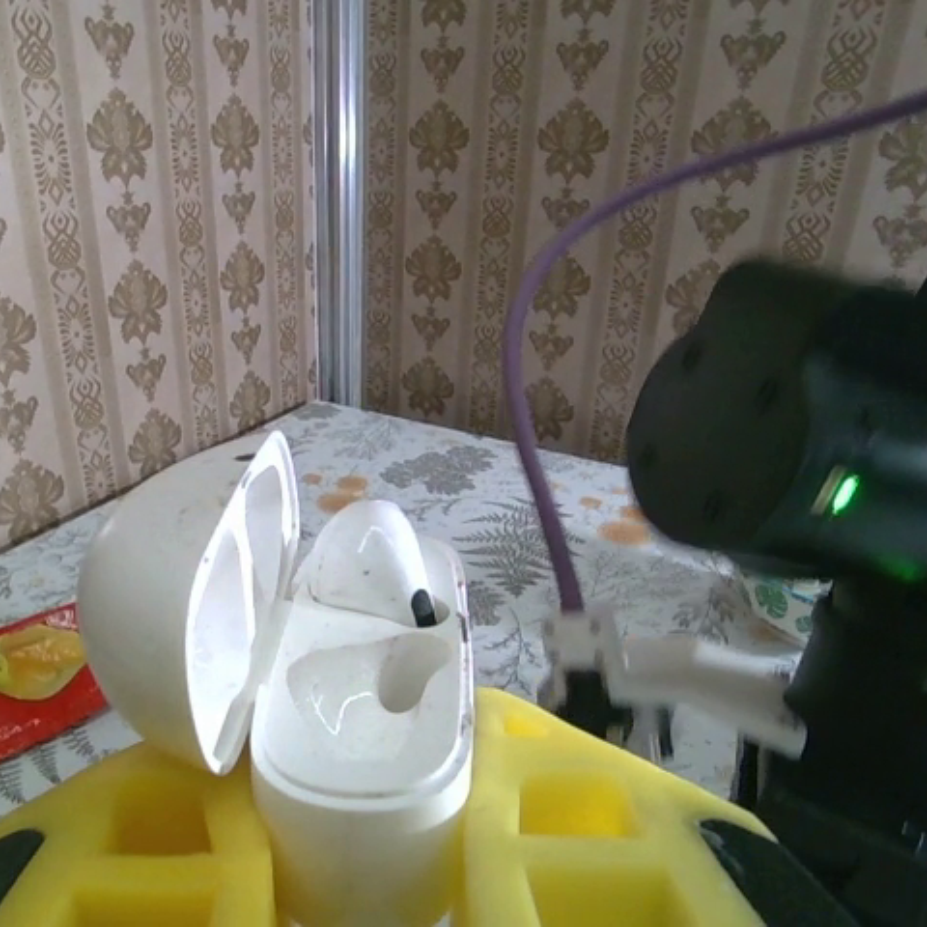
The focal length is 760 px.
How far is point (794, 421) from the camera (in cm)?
14.9
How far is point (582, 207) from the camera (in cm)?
72.6
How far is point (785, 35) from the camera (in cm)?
59.8
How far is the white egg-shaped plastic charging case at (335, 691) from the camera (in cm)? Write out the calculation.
True span: about 4.4 cm
Edges: (154, 476), (457, 835)
Span in the image = sqrt((457 - 154)^2 + (835 - 476)^2) = 470 px
Distance = focal length * true span / span in the image = 760 * 4.4 / 470 = 7.1 cm
